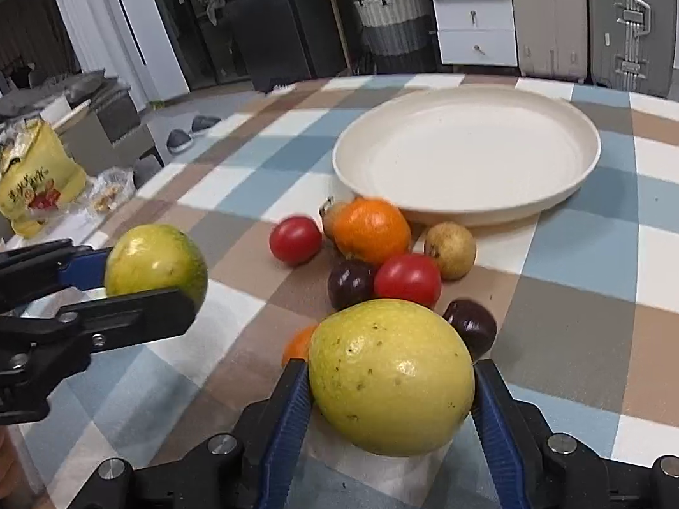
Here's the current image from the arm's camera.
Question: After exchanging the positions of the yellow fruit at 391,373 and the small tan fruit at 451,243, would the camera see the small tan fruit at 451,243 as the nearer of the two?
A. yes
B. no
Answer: A.

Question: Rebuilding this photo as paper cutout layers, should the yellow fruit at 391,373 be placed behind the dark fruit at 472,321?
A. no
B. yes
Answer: A.

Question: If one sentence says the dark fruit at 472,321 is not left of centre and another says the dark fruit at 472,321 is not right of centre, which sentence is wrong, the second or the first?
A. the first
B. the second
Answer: B.

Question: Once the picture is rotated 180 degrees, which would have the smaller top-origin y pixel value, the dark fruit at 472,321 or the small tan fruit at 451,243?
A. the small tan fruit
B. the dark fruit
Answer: B.

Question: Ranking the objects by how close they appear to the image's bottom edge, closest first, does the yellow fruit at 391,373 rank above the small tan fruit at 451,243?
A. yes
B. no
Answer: A.

